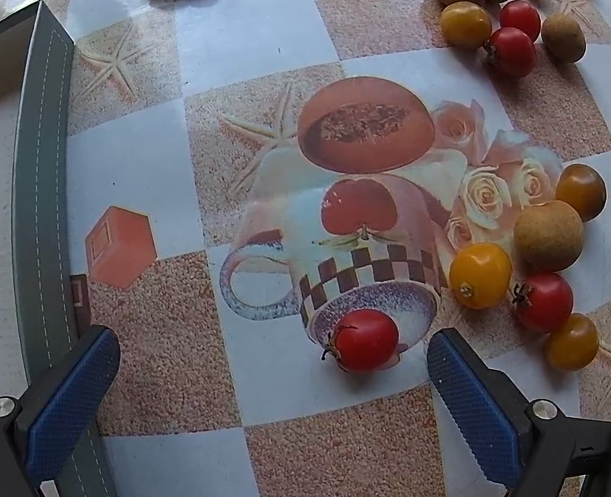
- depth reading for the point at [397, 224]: 12.6 cm
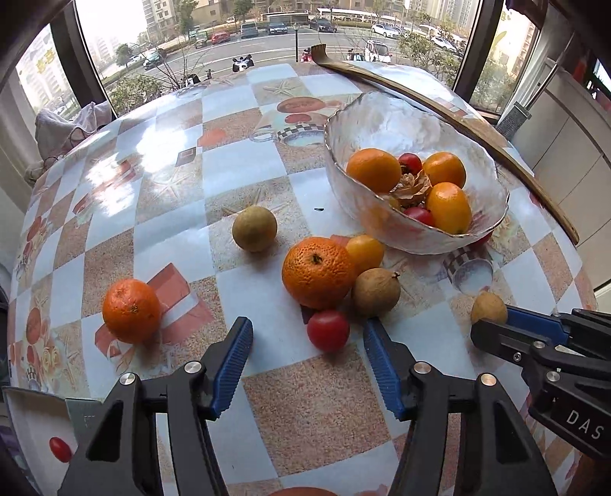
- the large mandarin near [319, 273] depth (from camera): 10.7 cm
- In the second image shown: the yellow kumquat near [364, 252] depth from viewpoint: 12.3 cm
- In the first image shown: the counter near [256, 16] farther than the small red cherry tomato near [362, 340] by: 3.5 cm
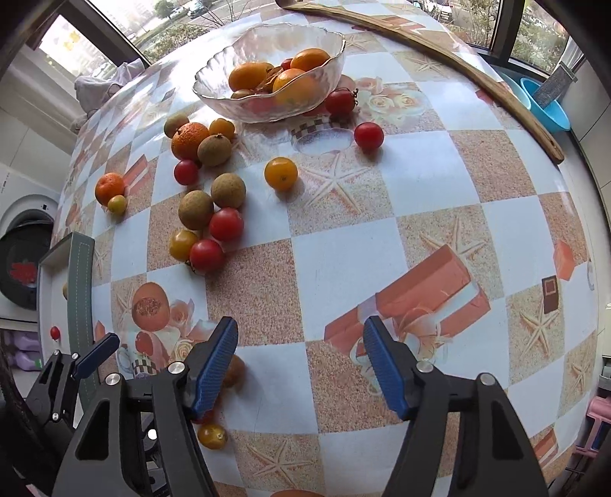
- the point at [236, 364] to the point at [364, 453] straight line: 10.3 cm
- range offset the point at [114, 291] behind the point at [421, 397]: 12.0 cm
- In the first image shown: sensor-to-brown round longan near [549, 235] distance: 10.7 cm
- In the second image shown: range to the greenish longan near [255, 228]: 12.7 cm
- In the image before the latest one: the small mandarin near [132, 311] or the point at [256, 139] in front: the small mandarin near [132, 311]
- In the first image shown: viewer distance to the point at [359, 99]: 13.4 cm
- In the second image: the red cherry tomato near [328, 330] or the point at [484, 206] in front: the red cherry tomato near [328, 330]
